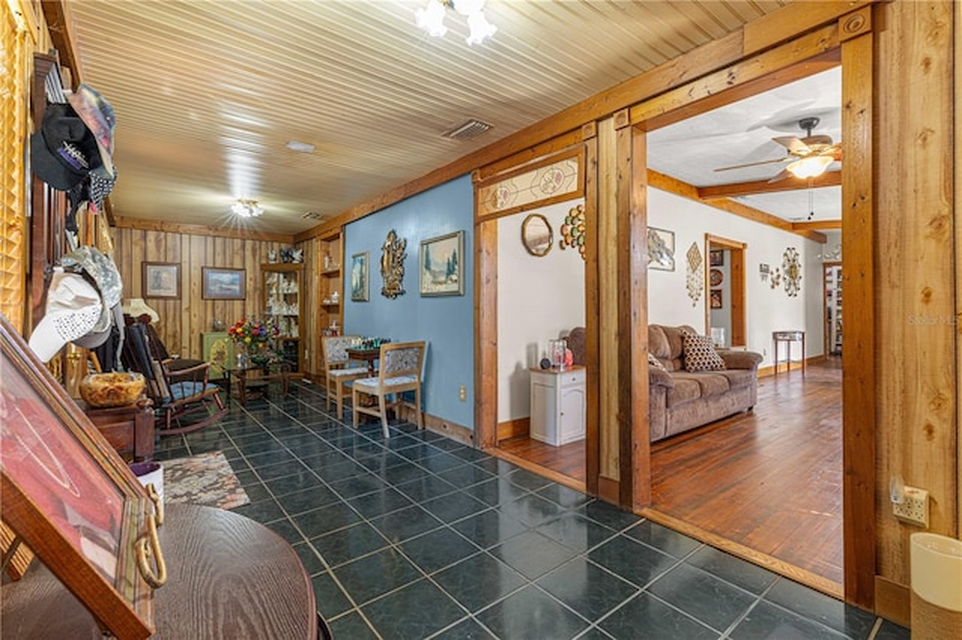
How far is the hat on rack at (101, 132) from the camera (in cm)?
147.7
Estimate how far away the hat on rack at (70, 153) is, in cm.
141.3
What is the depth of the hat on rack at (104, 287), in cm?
147.8
